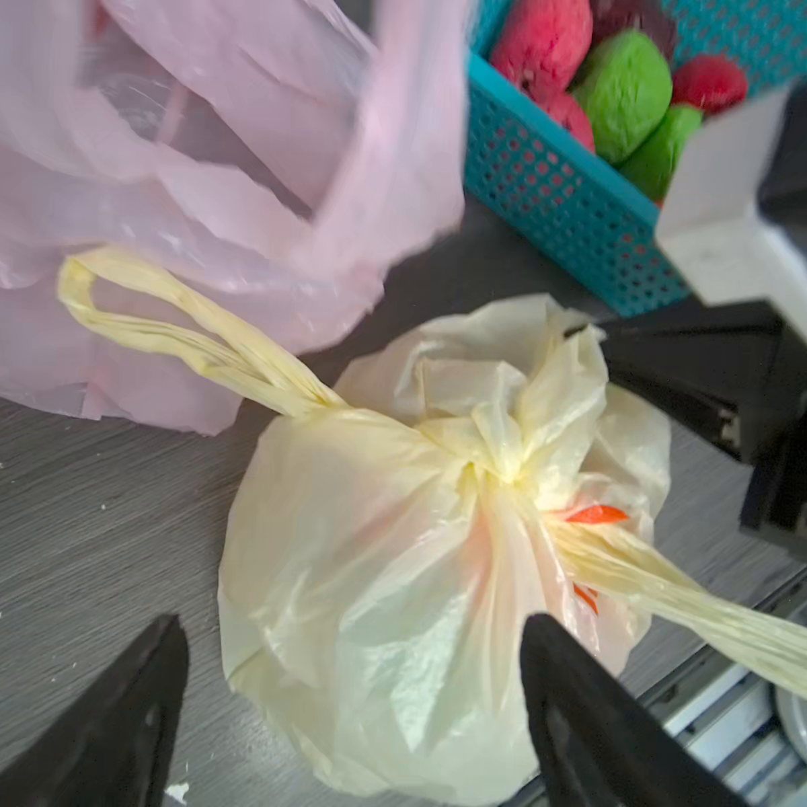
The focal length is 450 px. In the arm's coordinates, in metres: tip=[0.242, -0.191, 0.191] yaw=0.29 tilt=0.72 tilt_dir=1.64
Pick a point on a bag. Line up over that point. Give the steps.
Bag: at (452, 491)
Going straight down, the gripper lands at: (308, 592)
Offset right in the image ≈ 0.047 m
Offset up in the image ≈ 0.031 m
Image right, in the arm's axes = (cos(yaw), sin(yaw)) = (cos(0.29), sin(0.29)) = (0.958, 0.286)
Image up, in the arm's axes = (-sin(yaw), cos(yaw)) = (-0.286, 0.958)
Move = offset right * image right + offset up * image up = 0.047 * (0.958, 0.286) + 0.031 * (-0.286, 0.958) = (0.036, 0.043) m
Goal = tip + move = (0.242, -0.191) + (0.036, 0.043) = (0.278, -0.148) m
Length of the move = sqrt(0.036^2 + 0.043^2) = 0.056 m
Already lined up (within 0.02 m)? 0.056 >= 0.02, so no
